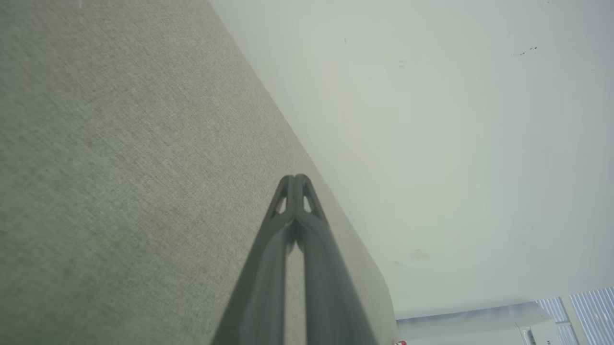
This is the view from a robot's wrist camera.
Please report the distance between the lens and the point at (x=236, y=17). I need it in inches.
Maybe 21.2 in.
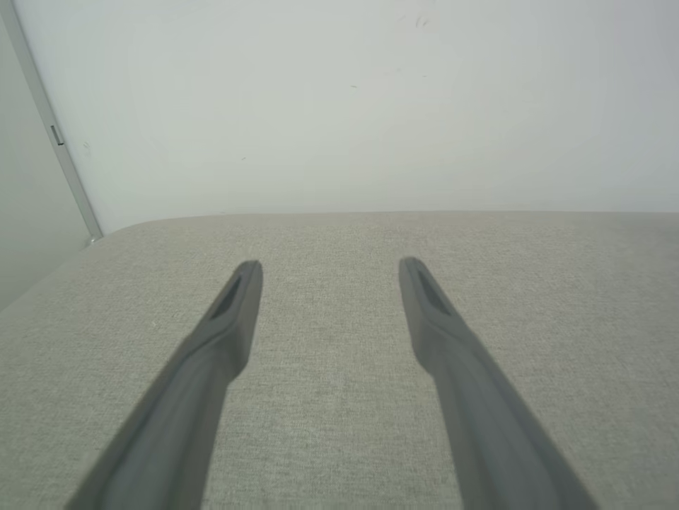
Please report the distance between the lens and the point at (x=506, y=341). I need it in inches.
Maybe 10.5 in.
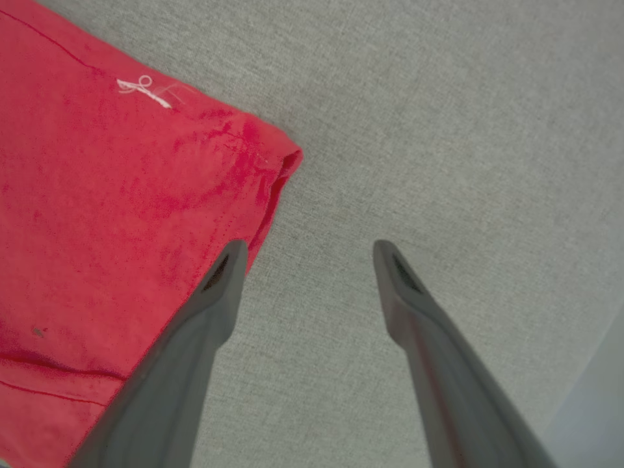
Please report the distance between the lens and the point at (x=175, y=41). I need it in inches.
Maybe 5.7 in.
